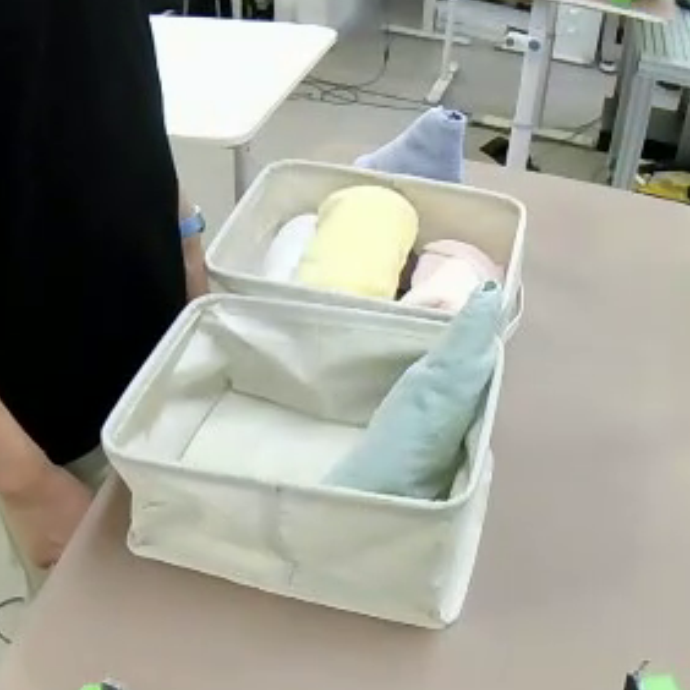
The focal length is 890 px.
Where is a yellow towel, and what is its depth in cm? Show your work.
Position in the image: (365, 233)
Edges: (318, 226), (408, 259)
Span in pixels = sqrt((408 - 318)^2 + (259 - 226)^2) = 96 px
Physical span ≈ 9.4 cm
Depth = focal length * physical span / span in pixels = 890 * 9.4 / 96 = 87.1 cm
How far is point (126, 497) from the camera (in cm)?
75.9
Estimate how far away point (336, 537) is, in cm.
63.3
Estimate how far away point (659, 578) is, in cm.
72.7
